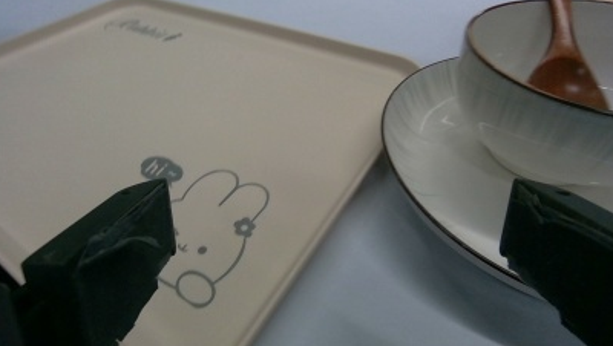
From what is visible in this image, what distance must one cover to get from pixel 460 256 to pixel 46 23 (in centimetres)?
47.8

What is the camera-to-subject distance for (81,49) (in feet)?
1.07

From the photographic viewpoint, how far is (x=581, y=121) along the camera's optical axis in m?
0.12

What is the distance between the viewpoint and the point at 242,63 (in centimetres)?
29.3

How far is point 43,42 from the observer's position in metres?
0.34

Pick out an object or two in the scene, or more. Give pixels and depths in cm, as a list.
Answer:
- bowl (543, 132): 13.1 cm
- spoon (566, 63): 17.2 cm
- plate (435, 163): 19.2 cm
- tray (137, 101): 26.1 cm

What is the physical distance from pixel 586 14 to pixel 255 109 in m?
0.21

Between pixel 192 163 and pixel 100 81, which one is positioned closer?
pixel 192 163

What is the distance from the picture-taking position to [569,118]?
12.1 centimetres

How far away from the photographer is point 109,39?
1.111 ft

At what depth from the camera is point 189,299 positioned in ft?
0.50

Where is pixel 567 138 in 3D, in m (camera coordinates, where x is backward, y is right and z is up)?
(-0.126, 0.100, 0.013)

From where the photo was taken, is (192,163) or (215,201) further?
(192,163)

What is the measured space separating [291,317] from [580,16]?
8.80 inches

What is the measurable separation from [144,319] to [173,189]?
75 millimetres

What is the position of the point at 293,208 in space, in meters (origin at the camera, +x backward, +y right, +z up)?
(-0.183, -0.007, -0.020)

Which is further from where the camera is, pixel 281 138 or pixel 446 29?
pixel 446 29

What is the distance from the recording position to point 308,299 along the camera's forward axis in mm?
151
